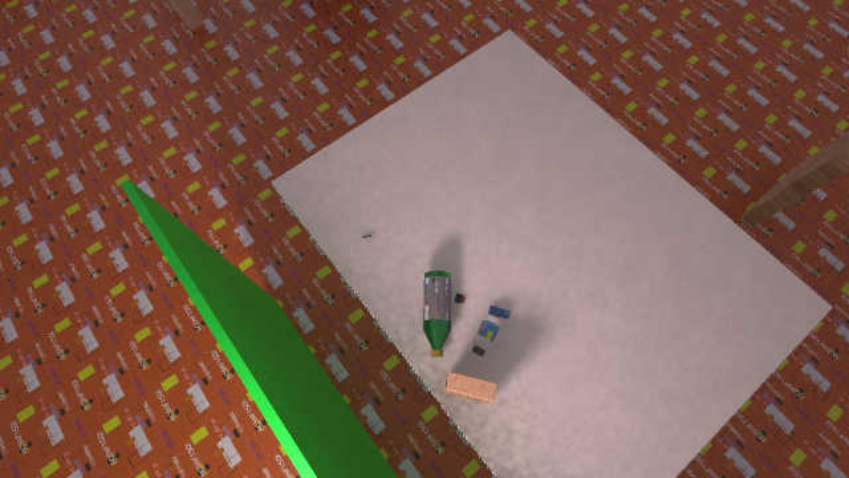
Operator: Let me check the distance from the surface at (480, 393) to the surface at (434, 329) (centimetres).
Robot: 18.9 cm
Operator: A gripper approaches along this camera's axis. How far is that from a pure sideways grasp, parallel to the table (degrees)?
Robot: 68°
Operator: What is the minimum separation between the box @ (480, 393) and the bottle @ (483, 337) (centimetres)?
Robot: 6.6 cm
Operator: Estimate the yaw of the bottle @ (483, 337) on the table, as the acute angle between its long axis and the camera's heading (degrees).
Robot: 28°
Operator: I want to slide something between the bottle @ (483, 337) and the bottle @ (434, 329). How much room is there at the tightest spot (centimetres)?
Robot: 6.0 cm
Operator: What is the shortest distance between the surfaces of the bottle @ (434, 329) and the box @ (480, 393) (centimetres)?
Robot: 4.6 cm
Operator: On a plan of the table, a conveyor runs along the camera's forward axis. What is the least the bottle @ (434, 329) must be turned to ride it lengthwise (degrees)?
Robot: 2°
